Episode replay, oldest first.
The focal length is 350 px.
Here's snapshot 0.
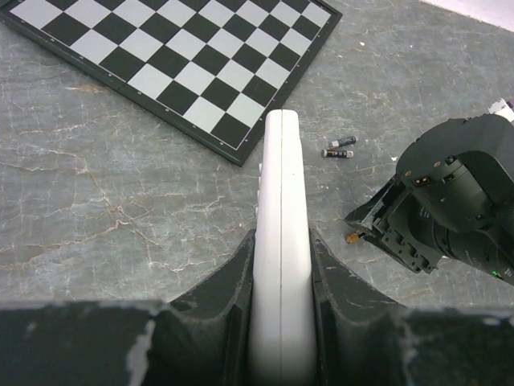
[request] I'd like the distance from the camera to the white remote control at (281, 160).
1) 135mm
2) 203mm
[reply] 1
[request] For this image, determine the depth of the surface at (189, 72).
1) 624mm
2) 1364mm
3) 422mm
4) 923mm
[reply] 3
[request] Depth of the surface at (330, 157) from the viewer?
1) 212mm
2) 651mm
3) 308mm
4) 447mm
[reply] 4
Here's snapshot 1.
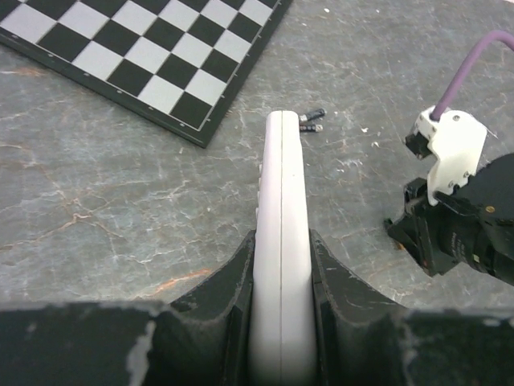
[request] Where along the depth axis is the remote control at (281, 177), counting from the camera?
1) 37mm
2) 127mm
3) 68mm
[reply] 2
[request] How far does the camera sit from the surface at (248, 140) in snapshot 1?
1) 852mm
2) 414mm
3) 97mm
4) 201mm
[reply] 2
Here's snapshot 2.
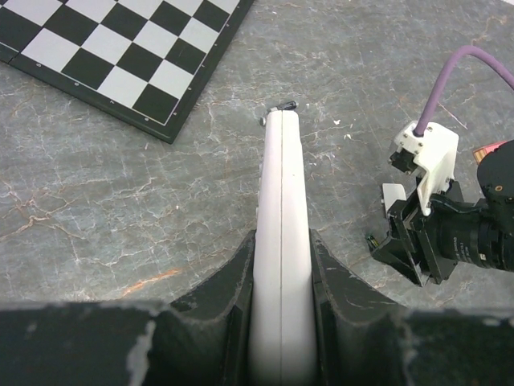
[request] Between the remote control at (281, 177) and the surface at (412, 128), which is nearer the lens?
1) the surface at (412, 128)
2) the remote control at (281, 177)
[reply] 2
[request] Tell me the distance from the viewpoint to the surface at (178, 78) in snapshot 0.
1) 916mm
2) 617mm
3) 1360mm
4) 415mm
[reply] 4
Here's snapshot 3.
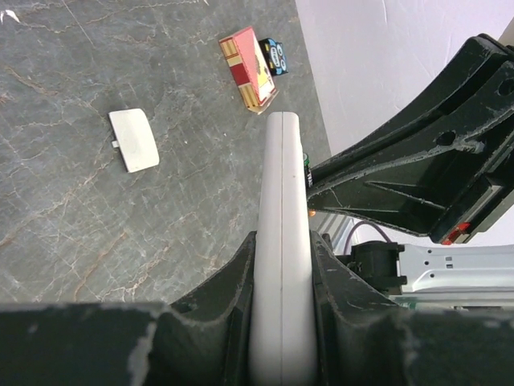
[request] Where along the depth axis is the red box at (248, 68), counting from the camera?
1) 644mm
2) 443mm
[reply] 2
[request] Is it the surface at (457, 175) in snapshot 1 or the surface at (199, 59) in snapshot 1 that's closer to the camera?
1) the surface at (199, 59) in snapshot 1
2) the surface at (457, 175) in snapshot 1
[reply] 2
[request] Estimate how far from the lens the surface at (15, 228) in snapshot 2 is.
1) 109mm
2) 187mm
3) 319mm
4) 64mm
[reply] 3
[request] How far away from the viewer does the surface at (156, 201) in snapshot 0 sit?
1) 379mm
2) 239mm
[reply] 1
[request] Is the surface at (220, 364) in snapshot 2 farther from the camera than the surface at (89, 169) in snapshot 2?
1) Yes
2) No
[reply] 2
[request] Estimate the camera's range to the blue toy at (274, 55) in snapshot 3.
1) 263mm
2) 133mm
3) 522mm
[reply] 3
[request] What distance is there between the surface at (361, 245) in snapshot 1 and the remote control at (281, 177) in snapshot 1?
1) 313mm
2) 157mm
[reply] 1
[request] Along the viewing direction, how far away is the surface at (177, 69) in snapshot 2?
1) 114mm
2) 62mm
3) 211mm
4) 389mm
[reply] 4
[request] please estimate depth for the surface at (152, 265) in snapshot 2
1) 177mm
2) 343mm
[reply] 2
